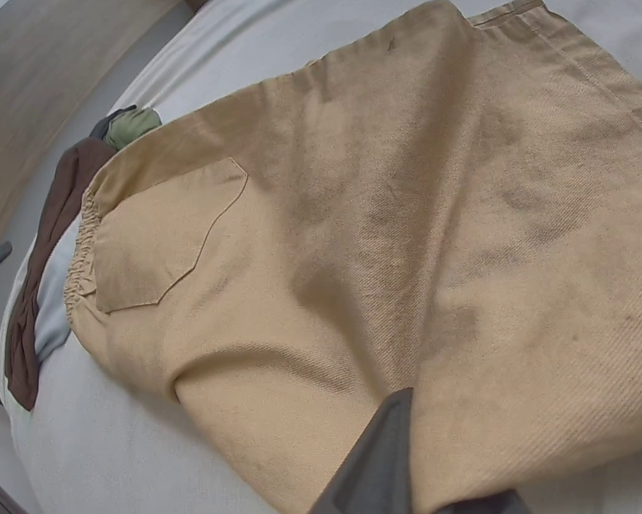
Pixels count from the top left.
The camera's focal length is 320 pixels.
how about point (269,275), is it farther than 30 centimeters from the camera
No
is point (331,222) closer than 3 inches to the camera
No
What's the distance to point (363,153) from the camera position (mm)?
Approximately 131 millimeters
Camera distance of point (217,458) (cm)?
Approximately 16.3 centimeters
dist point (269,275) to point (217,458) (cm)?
Approximately 10.6 centimeters
